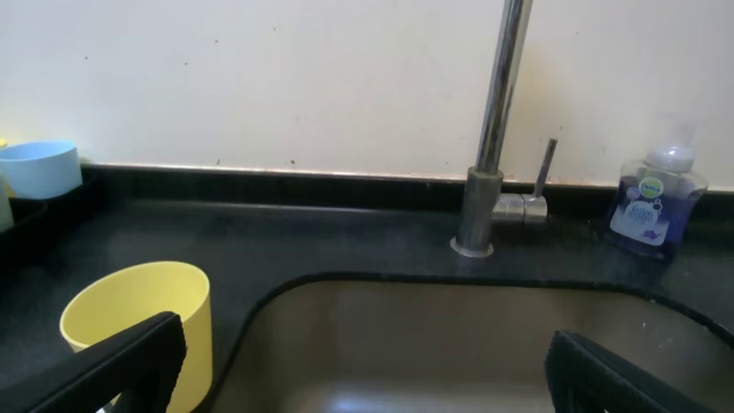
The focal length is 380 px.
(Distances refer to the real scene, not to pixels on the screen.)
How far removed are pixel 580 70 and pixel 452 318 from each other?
324 mm

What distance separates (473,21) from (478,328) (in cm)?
34.0

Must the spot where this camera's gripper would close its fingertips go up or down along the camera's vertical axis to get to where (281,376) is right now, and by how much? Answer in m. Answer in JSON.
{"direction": "down", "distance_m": 0.140}

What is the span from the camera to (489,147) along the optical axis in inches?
14.59

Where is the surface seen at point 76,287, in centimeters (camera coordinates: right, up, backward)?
(-27.8, -7.4, -35.8)

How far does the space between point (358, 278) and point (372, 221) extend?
10.8cm

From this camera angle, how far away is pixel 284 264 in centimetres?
39.6

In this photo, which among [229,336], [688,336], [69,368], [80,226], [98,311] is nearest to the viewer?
[69,368]

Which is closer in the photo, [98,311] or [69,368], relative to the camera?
[69,368]

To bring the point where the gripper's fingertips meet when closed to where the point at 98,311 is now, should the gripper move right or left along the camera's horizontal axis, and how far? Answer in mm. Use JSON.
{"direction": "left", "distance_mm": 162}

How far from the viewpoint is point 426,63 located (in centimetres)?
43.6

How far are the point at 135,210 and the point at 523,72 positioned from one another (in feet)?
1.685

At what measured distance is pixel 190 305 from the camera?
256mm

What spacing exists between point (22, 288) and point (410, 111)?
44.1 cm

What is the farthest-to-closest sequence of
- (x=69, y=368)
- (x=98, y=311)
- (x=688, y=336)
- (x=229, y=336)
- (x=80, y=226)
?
(x=80, y=226), (x=688, y=336), (x=229, y=336), (x=98, y=311), (x=69, y=368)

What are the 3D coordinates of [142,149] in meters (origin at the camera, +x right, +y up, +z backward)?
(-0.293, 0.080, -0.492)

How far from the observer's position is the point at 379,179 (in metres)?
0.485

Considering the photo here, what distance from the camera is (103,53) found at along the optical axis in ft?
1.445

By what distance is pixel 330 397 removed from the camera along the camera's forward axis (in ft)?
1.424

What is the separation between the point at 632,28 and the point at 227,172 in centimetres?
50.8

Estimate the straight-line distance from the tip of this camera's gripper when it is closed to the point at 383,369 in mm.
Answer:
374

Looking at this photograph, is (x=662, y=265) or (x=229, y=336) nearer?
(x=229, y=336)

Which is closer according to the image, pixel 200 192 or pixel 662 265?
pixel 662 265

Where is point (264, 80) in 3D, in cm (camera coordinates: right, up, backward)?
(-12.1, 15.5, -45.0)

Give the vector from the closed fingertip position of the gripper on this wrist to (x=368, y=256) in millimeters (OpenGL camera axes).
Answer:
(4, -20, -313)

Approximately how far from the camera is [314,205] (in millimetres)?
502

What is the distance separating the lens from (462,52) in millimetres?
430
